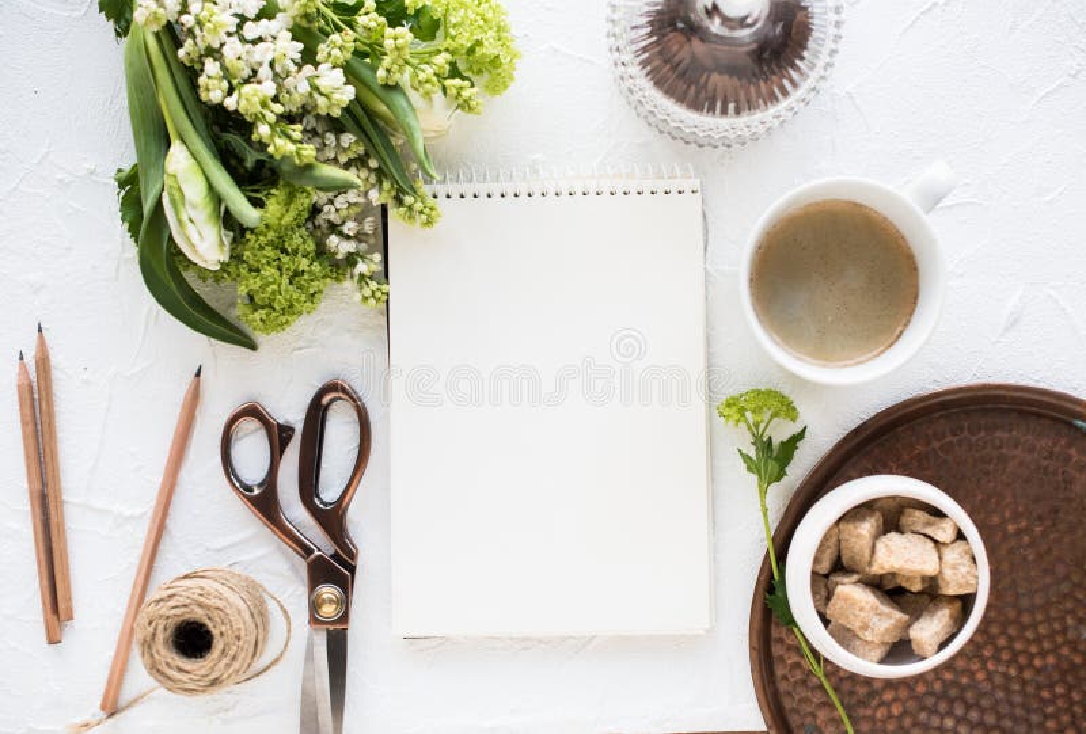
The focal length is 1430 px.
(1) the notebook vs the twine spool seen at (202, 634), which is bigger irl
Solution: The notebook
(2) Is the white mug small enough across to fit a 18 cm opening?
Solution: Yes
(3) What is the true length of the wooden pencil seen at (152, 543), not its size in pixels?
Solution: ~17.0 cm
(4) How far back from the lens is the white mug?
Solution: ~63.2 cm
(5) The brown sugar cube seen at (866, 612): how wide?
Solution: ~2.1 cm
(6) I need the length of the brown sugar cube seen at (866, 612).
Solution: ~3.5 cm
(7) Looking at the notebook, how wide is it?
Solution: ~14.8 cm
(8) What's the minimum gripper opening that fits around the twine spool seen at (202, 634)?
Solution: ~5.2 cm
